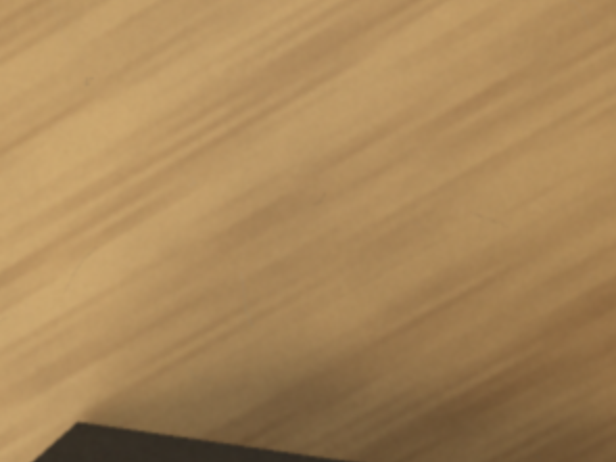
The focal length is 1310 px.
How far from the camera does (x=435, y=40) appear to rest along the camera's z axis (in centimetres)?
25.4

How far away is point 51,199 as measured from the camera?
0.876 feet

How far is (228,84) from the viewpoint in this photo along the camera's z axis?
0.852ft

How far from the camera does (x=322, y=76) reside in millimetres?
257
